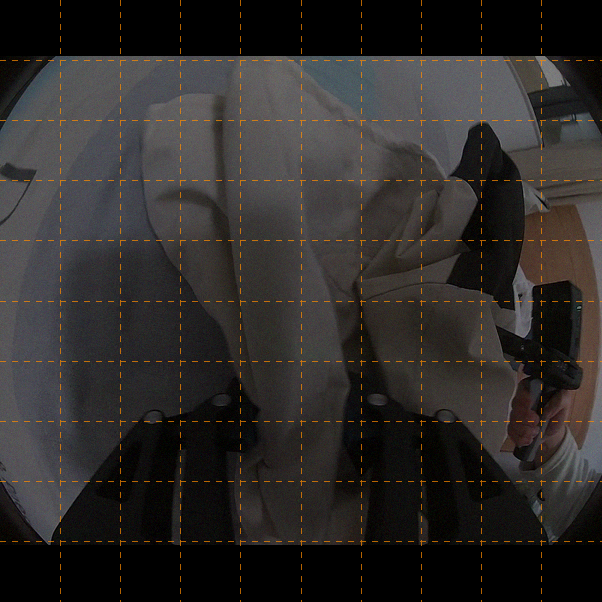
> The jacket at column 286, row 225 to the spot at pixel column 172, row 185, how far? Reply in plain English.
Estimated: 2.4 inches.
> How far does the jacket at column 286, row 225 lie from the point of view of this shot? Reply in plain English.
Its depth is about 3.1 inches.
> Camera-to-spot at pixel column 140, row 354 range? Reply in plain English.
Somewhere near 3.6 inches.
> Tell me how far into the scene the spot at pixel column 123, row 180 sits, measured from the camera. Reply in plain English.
3.5 inches.
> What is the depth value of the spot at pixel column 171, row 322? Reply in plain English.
I'd say 4.1 inches.
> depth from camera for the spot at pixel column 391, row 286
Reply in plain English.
Its depth is about 4.1 inches.
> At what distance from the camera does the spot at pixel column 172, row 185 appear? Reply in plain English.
I'd say 3.4 inches.
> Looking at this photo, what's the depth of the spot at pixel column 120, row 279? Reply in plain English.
Close to 3.5 inches.
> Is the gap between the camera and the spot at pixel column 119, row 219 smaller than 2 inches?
No
